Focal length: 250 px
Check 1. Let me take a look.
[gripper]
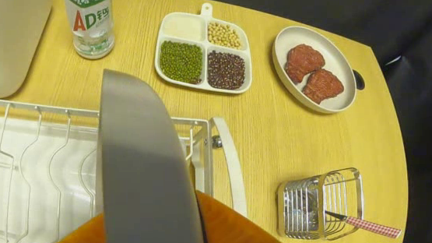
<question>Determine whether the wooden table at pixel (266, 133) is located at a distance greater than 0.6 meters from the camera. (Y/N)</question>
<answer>N</answer>
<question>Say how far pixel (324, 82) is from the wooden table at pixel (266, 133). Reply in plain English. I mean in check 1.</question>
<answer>It comes to 0.176 meters.</answer>
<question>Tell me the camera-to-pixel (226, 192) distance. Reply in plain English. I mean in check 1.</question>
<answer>Close to 0.331 meters.</answer>
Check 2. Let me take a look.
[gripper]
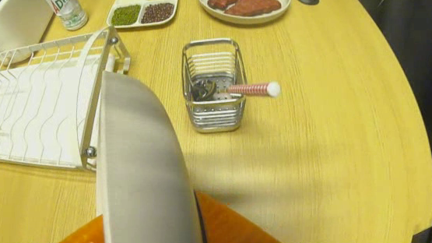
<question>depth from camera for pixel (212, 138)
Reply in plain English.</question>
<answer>The camera is 0.360 meters from pixel (212, 138).</answer>
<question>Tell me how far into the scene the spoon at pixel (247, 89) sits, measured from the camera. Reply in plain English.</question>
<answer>Looks like 0.254 meters.</answer>
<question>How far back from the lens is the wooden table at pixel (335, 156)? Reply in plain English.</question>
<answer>It's roughly 0.333 meters from the lens.</answer>
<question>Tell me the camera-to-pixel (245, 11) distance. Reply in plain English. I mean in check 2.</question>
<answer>0.451 meters or so.</answer>
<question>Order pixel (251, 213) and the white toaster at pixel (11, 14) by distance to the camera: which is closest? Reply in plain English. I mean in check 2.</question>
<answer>Pixel (251, 213) is the nearer one.</answer>
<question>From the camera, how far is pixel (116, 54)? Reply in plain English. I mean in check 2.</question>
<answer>0.429 meters from the camera.</answer>
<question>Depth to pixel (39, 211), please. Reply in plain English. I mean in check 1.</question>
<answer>0.230 meters.</answer>
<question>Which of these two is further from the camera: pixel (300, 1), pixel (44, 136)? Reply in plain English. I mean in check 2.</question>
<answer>pixel (300, 1)</answer>
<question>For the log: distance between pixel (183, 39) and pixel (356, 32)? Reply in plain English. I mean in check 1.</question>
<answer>~0.597 meters</answer>
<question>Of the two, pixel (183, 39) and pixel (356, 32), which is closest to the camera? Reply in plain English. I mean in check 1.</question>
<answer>It's pixel (183, 39).</answer>
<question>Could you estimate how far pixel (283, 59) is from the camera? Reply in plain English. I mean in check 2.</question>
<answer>Roughly 0.416 meters from the viewpoint.</answer>
